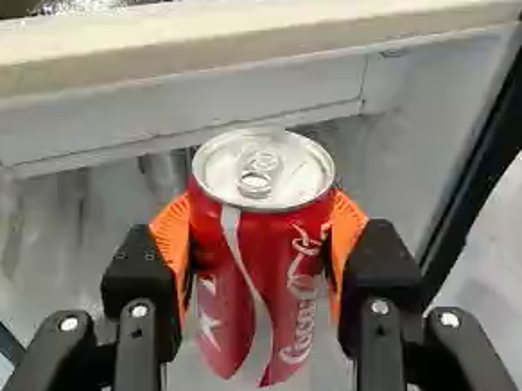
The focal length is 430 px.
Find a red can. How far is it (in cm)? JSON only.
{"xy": [261, 268], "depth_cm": 15.4}
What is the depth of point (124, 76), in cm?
23.8
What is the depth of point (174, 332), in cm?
13.8
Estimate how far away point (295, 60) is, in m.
0.264
